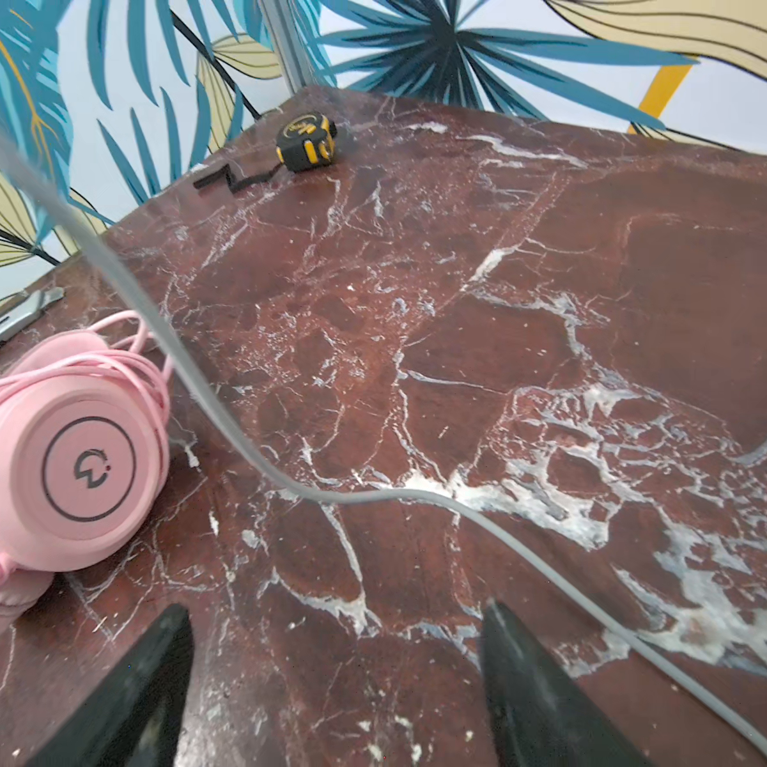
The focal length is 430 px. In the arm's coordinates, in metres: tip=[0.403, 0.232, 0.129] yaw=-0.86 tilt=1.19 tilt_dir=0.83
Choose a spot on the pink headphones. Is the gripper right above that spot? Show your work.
Pink headphones: at (48, 479)
Where the gripper would land: (406, 691)
Error right in the picture: about -0.160 m
Error up in the picture: about 0.082 m
Picture right, in the arm's axes = (cos(yaw), sin(yaw)) = (cos(-0.86), sin(-0.86)) = (0.652, -0.758)
Picture up, in the arm's axes = (-sin(yaw), cos(yaw)) = (0.758, 0.652)
Move = error right * picture right + error up * picture up = -0.160 * (0.652, -0.758) + 0.082 * (0.758, 0.652) = (-0.042, 0.175) m
Target = tip + move = (0.403, 0.232) + (-0.042, 0.175) = (0.361, 0.407) m
Length of the move = sqrt((-0.042)^2 + 0.175^2) = 0.180 m
Lined up (within 0.02 m)? 0.180 >= 0.02, so no
